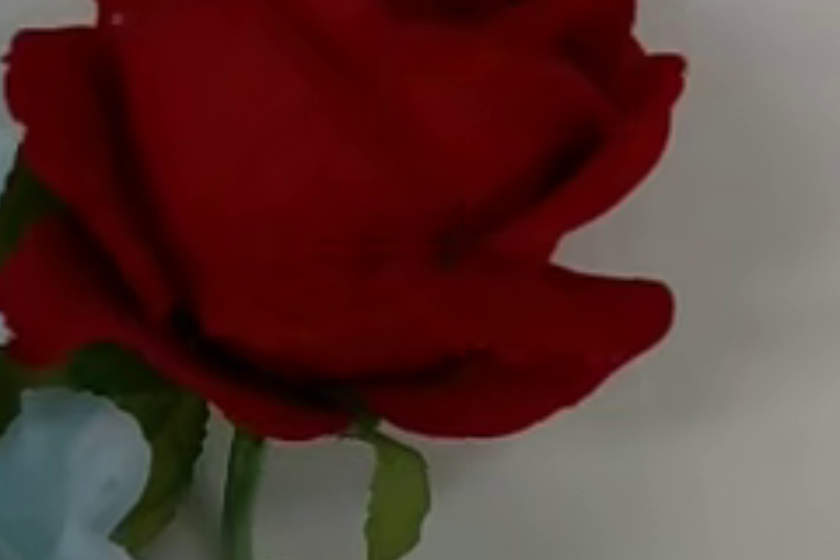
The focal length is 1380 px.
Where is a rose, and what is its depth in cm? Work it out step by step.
Location: (302, 131)
Endpoints: (8, 58), (632, 187)
Apparent span = sqrt((632 - 8)^2 + (187 - 58)^2) = 637 px
Physical span: about 7.5 cm
Distance = focal length * physical span / apparent span = 1380 * 7.5 / 637 = 16.2 cm
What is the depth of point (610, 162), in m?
0.158
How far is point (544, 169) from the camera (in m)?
0.158
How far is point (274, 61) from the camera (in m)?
0.147
